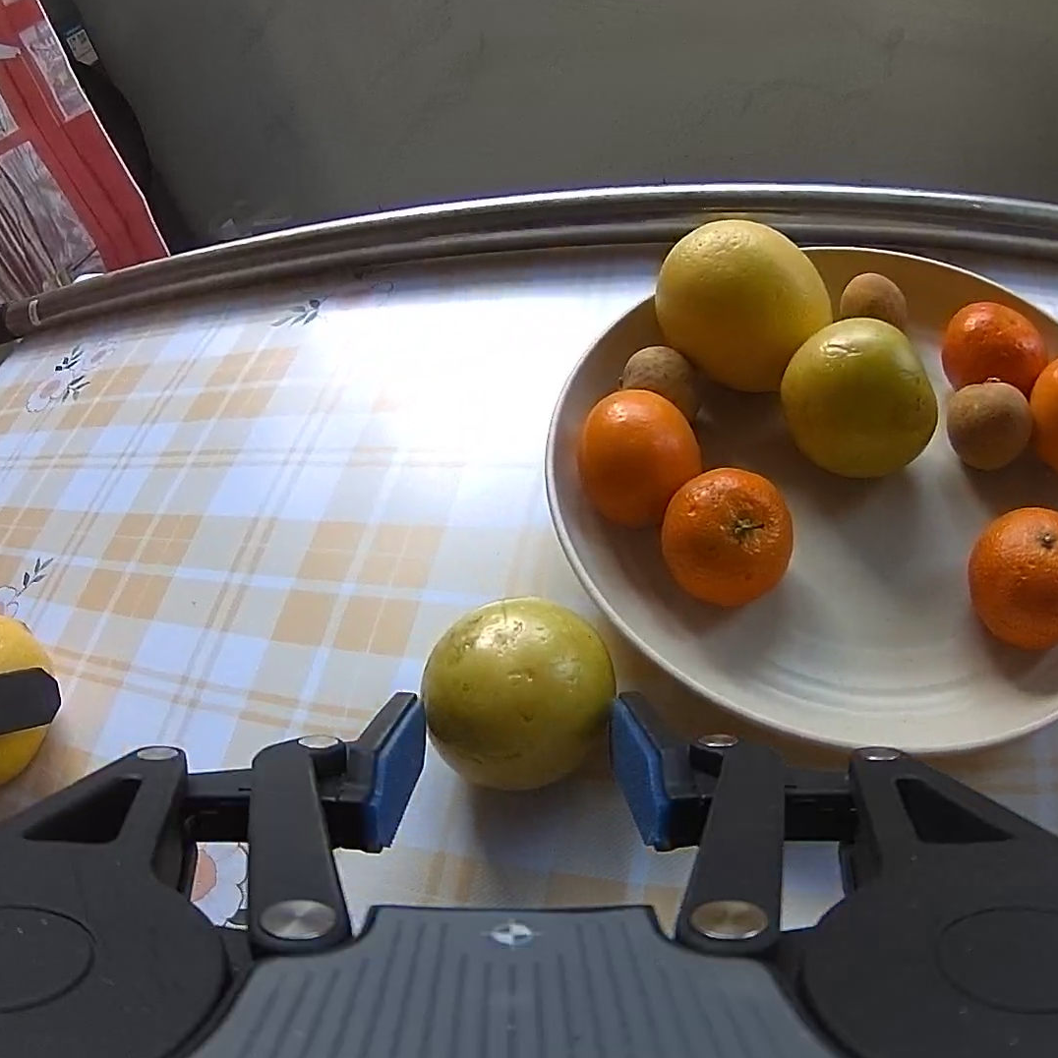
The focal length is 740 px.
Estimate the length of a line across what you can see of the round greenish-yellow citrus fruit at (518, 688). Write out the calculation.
Actual span ≈ 4.4 cm
Edges: (496, 602), (544, 785)
Span in pixels = √((544 − 496)² + (785 − 602)²) = 189 px
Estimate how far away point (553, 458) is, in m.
0.210
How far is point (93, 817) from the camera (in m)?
0.073
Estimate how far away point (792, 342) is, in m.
0.207
